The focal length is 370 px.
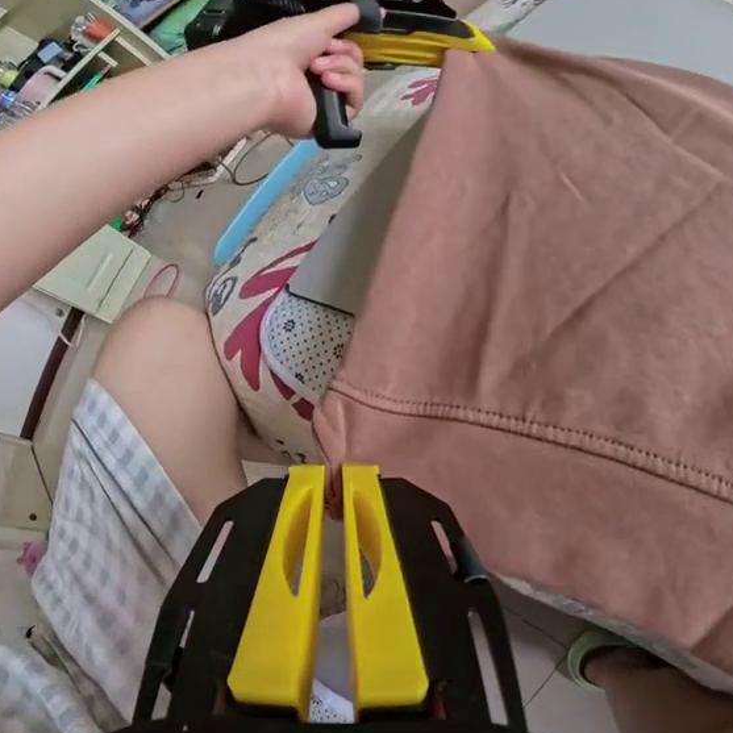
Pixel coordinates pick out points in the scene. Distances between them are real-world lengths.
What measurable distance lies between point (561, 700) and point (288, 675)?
0.661 metres

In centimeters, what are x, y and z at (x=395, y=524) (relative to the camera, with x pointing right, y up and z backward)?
(0.8, -3.9, -8.6)

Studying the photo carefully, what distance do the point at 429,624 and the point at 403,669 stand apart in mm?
11

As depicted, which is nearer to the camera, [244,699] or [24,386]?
[244,699]

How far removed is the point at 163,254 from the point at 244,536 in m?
1.775

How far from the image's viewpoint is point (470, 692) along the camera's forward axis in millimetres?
46

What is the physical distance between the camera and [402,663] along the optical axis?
0.168 ft

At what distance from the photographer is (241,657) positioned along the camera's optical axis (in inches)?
1.95

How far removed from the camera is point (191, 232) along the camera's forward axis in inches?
57.92

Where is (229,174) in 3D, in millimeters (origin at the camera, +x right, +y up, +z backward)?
(-577, 899, -1544)

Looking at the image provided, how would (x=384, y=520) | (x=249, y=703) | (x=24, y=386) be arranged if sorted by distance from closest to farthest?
(x=249, y=703) → (x=384, y=520) → (x=24, y=386)

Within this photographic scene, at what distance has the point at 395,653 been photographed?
5.3cm

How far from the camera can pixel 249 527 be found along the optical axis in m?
0.082

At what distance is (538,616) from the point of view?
0.478 meters

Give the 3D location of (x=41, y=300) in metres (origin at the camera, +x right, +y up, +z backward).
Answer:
(-1.747, 0.500, -1.589)

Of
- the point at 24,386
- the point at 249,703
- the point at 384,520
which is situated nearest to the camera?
the point at 249,703

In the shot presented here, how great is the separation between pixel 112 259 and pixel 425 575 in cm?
186.2

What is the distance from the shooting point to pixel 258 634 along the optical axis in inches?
2.15

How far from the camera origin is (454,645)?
0.181 feet

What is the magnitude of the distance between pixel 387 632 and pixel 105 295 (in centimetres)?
187.8

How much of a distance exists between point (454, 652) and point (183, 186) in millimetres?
2196

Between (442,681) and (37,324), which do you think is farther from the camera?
(37,324)
